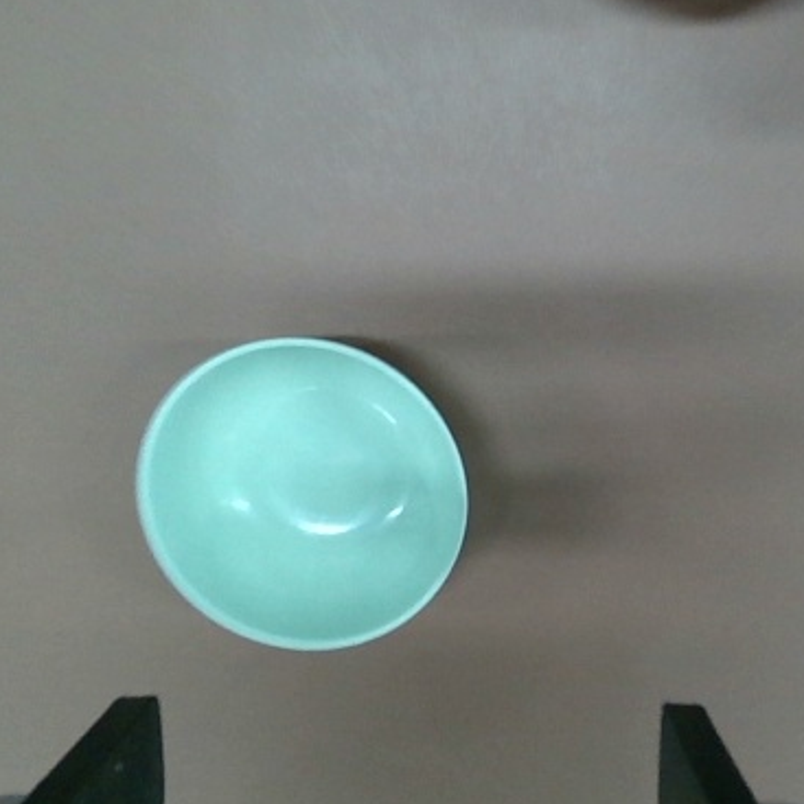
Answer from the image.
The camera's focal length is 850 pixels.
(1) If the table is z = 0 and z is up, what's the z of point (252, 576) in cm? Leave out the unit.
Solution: 3.0
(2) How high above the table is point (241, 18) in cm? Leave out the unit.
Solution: 0.0
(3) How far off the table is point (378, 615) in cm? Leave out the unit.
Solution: 4.4
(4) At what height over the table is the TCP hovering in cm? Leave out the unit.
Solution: 23.3
